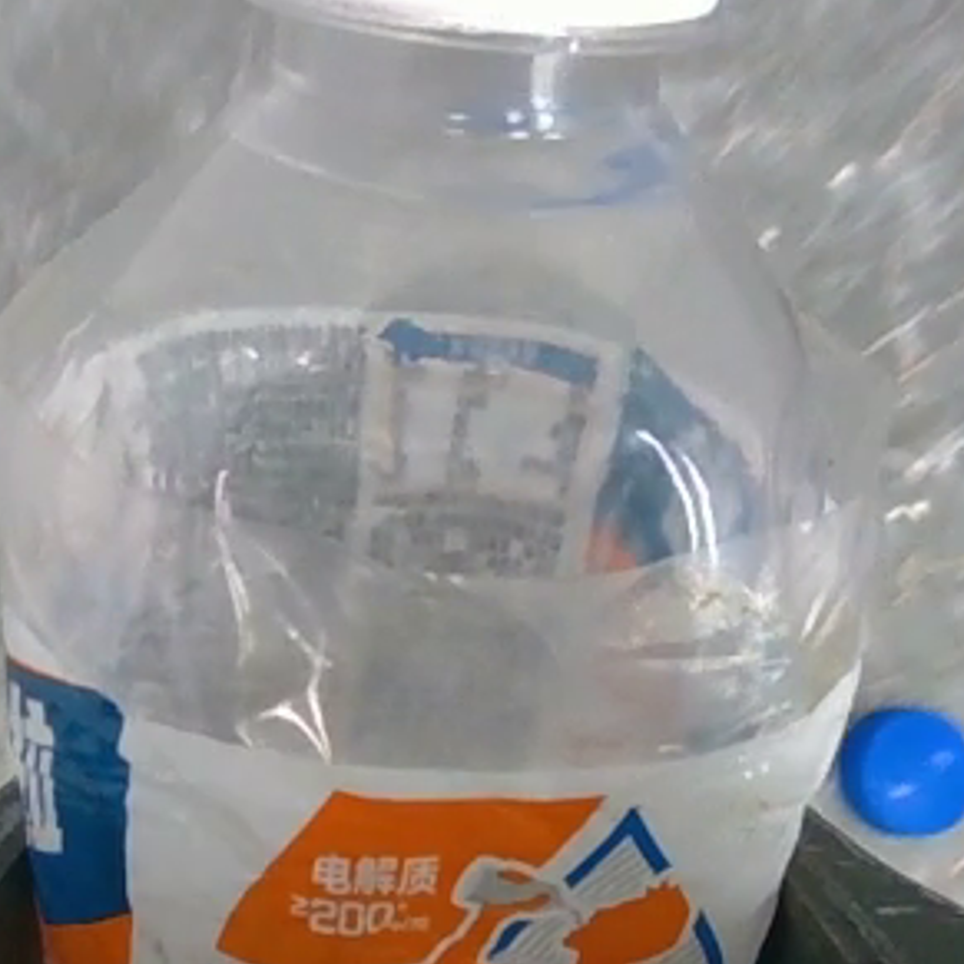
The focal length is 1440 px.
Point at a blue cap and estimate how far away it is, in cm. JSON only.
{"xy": [909, 770], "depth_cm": 32.3}
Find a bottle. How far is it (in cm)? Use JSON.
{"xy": [432, 442], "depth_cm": 8.3}
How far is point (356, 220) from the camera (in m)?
0.084
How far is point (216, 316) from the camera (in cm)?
8.5
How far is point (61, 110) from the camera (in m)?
0.323
